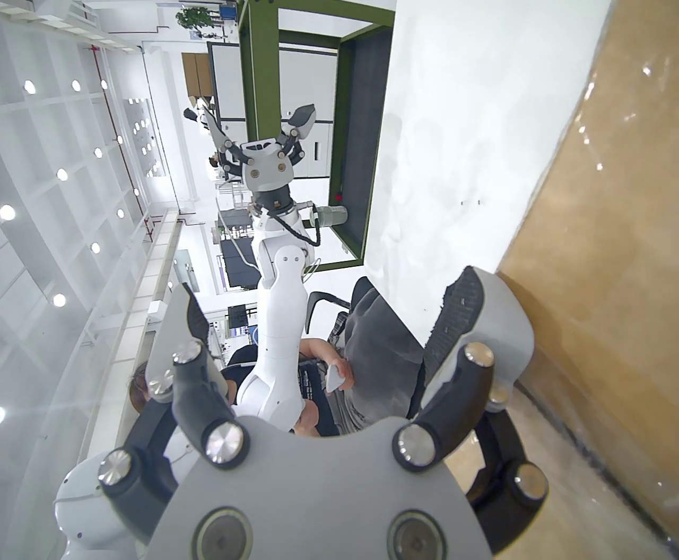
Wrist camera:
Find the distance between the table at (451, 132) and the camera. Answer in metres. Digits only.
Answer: 0.289
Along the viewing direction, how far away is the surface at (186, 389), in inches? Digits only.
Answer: 2.7
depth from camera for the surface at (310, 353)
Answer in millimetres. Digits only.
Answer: 882
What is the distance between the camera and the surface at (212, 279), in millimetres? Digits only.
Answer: 6705
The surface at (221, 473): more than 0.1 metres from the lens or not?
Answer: no
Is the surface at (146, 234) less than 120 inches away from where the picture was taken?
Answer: no
